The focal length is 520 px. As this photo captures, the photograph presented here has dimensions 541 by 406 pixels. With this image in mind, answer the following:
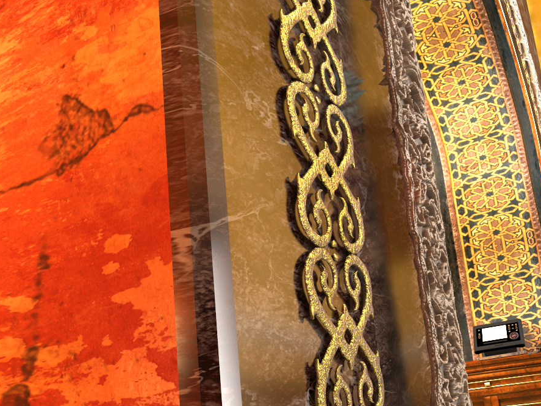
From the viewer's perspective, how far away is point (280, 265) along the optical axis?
90cm

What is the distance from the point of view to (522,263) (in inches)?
175

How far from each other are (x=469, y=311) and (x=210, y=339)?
4453mm

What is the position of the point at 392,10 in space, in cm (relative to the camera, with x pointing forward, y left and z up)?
(139, -31, 51)

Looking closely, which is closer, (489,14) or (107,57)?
(107,57)

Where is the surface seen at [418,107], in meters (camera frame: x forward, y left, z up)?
(1.38, -0.39, 0.26)

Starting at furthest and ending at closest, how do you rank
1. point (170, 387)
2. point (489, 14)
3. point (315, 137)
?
point (489, 14)
point (315, 137)
point (170, 387)

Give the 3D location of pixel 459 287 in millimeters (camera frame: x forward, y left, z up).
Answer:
(4773, -1810, -809)

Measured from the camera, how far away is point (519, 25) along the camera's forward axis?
14.2 ft

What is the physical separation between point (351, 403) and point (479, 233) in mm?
4244

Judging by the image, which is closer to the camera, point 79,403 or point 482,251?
point 79,403

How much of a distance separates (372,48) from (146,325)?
1.02m

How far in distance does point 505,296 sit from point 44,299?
14.4 ft

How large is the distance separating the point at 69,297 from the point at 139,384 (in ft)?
0.69

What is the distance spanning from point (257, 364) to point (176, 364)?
0.11 meters

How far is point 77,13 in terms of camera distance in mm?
1059

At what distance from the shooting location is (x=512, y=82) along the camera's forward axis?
4.61 metres

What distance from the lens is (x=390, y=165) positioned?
1390 mm

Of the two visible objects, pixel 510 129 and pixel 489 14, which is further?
pixel 510 129

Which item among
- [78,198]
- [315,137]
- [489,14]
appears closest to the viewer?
[78,198]

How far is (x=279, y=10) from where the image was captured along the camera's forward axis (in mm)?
1098

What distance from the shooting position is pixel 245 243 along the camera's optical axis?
2.78ft

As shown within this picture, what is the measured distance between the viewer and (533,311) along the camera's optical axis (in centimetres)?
428
